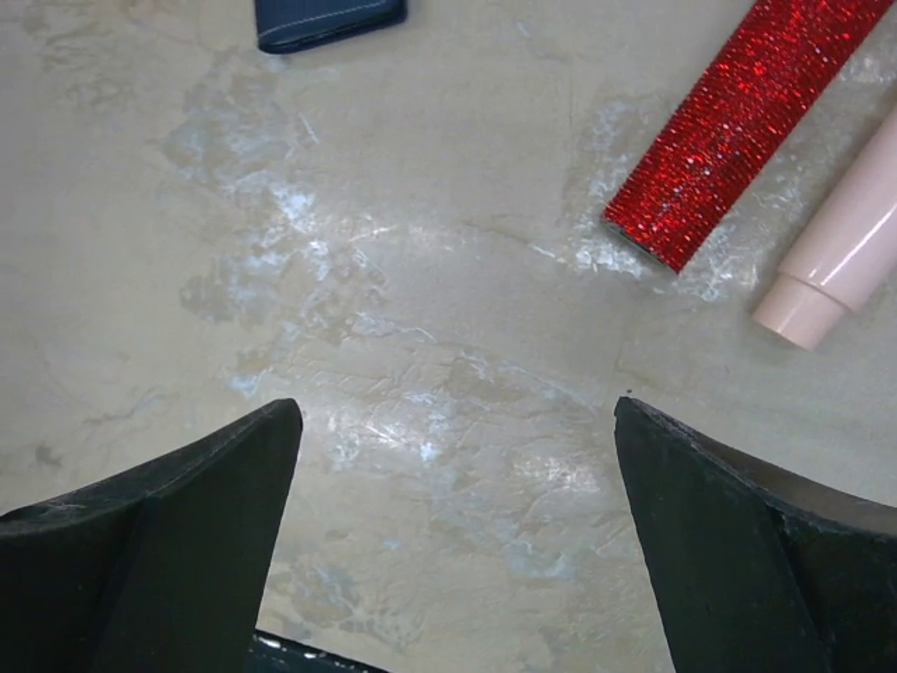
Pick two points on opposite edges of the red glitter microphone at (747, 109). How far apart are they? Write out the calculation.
Physical size ≈ 3.8 cm
Edge pixels: (704, 75), (784, 138)
Size in the image = √((784 − 704)² + (138 − 75)²) = 102 px
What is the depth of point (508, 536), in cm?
26.5
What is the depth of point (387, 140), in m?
0.266
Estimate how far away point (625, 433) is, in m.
0.141
